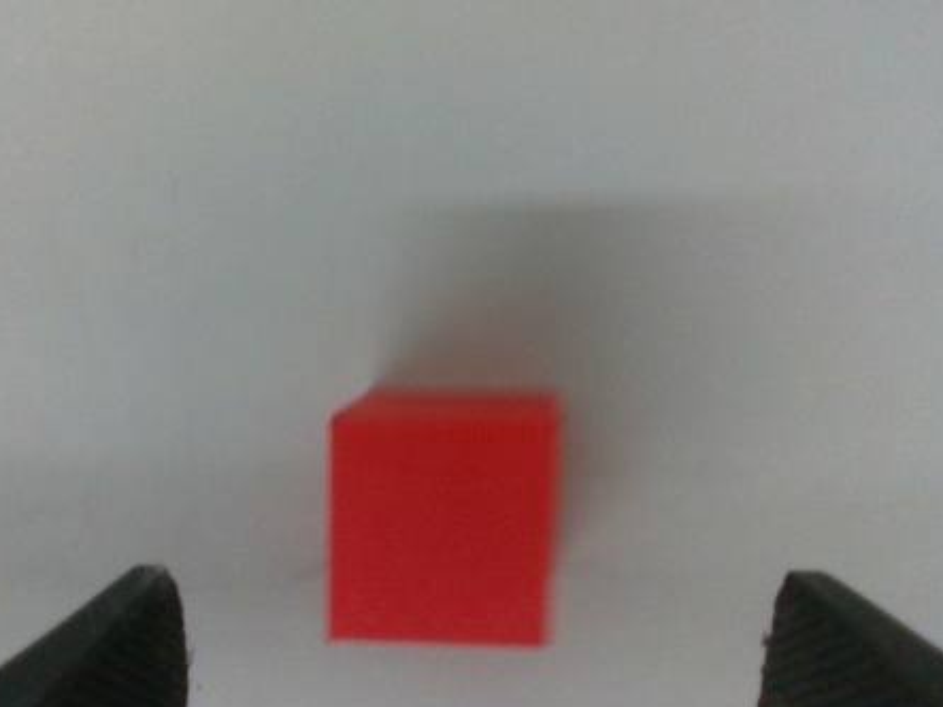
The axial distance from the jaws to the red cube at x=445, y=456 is 6.7 centimeters.
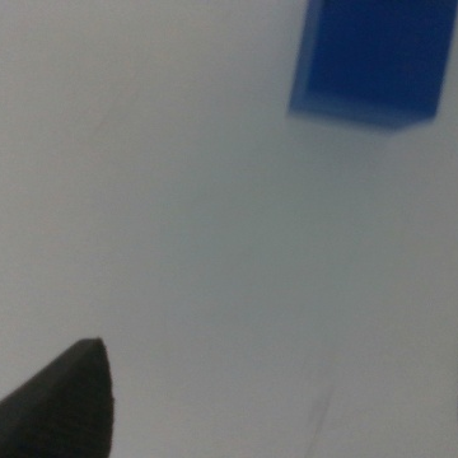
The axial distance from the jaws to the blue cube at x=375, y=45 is 10.8 centimeters.
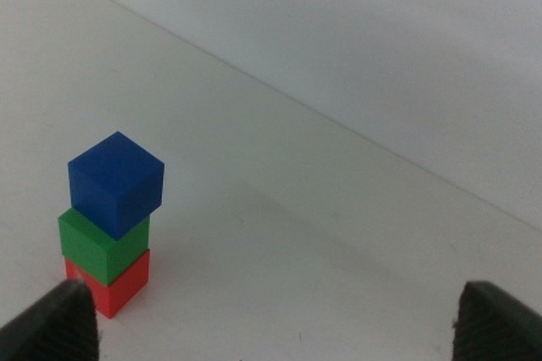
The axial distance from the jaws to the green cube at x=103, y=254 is 30.0 centimeters.
